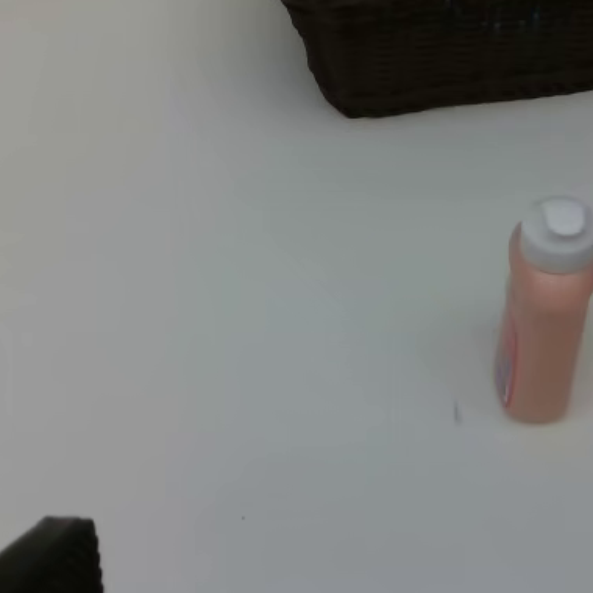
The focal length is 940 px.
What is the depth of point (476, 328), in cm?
45.9
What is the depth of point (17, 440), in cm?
42.8
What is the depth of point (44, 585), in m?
0.104
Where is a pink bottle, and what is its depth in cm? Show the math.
Location: (551, 316)
Edge pixels: (504, 304), (586, 314)
Span in the image = sqrt((586 - 504)**2 + (314 - 304)**2) = 83 px
Actual span ~ 3.2 cm
Distance from the camera = focal length * actual span / span in the image = 940 * 3.2 / 83 = 36.2 cm
